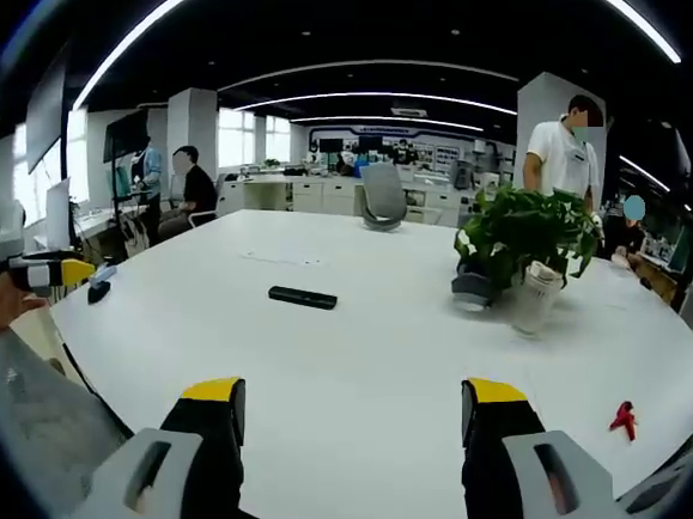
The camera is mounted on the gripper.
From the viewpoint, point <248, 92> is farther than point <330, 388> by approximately 134.2 in.
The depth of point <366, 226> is 41.7 in.
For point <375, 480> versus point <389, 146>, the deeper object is point <389, 146>.
